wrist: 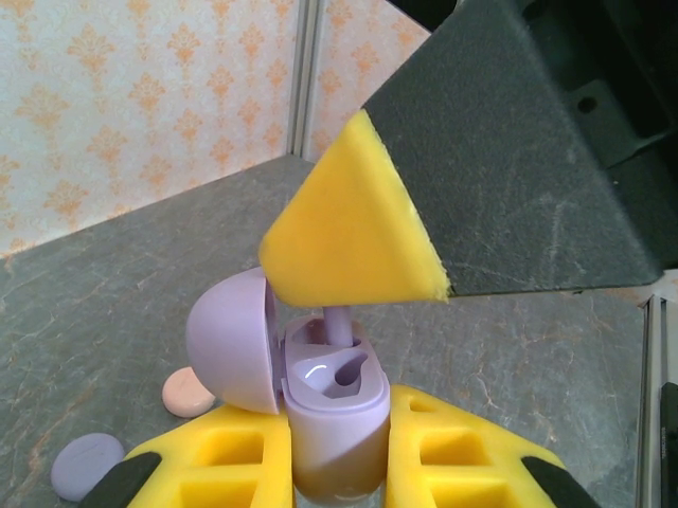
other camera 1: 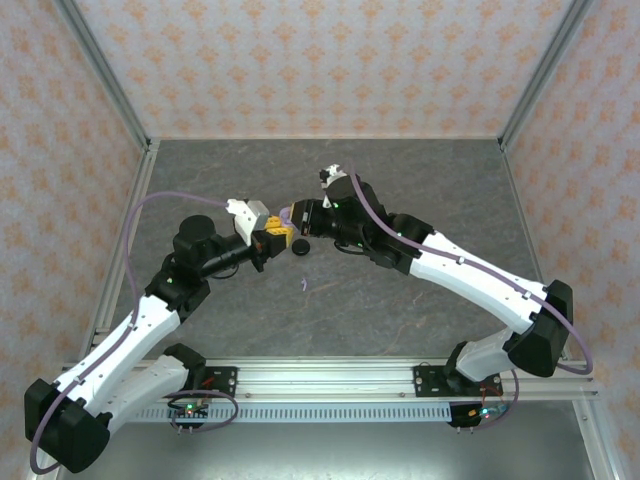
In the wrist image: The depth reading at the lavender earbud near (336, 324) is 3 inches.
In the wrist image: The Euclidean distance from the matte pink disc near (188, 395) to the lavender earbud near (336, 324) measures 13 inches.
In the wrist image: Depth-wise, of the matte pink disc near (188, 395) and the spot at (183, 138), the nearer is the matte pink disc near (188, 395).
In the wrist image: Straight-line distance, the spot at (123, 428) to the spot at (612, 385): 21 inches.
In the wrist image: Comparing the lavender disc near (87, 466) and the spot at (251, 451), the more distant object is the lavender disc near (87, 466).
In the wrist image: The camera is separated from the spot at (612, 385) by 19 inches.
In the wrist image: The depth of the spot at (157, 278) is 21 inches.
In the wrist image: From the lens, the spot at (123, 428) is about 14 inches away.
